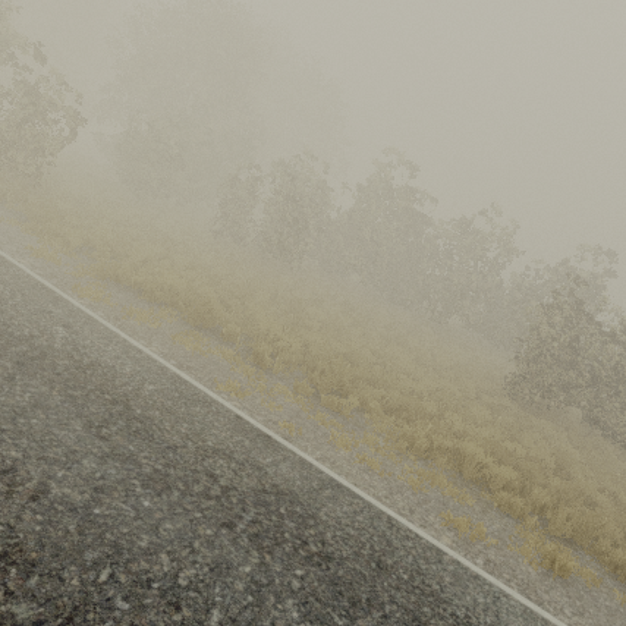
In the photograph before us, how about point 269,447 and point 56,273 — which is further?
point 56,273

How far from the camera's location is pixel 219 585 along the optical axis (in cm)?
428

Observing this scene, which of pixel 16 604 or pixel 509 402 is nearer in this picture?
pixel 16 604

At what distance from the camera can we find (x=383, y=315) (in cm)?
1925

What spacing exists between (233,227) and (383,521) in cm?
1780

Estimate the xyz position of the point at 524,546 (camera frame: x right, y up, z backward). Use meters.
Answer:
(3.41, -3.74, -7.23)

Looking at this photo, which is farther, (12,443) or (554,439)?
(554,439)

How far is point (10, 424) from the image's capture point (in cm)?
533

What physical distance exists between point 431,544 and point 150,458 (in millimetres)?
3714

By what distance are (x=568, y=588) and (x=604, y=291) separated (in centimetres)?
2055

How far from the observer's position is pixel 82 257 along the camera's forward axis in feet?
41.6

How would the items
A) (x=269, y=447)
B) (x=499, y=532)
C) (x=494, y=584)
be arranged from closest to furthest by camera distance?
(x=494, y=584), (x=269, y=447), (x=499, y=532)

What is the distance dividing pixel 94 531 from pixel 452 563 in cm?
416

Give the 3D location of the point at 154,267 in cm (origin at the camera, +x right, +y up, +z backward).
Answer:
(-438, 130, -1398)

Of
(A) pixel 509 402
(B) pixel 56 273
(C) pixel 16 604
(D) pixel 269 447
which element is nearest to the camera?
(C) pixel 16 604

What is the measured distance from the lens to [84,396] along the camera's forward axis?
20.8 ft

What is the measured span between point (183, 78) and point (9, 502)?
3129 cm

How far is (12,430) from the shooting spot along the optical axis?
5.25 meters

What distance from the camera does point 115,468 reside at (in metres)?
5.25

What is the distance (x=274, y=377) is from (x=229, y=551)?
538 cm

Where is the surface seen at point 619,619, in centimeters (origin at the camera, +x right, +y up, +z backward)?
(440, -440, -630)

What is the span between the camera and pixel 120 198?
66.8 ft

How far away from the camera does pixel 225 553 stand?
4.65 m
